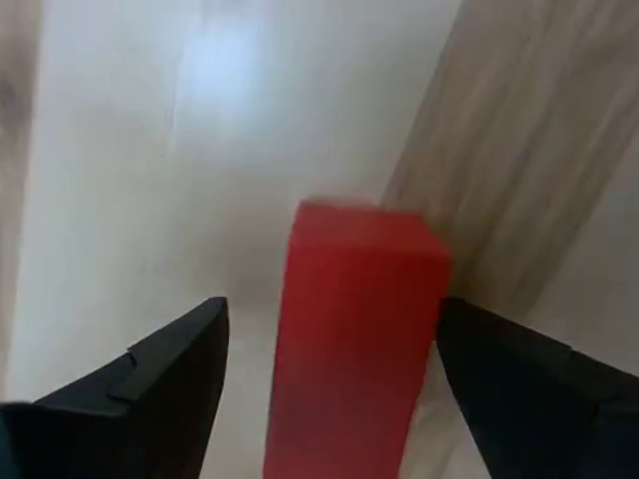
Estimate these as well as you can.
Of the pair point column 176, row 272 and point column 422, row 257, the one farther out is point column 176, row 272.
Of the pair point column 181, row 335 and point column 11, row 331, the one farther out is point column 11, row 331.
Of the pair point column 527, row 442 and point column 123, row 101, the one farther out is point column 123, row 101.
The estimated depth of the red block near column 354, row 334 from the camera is 0.088 m.
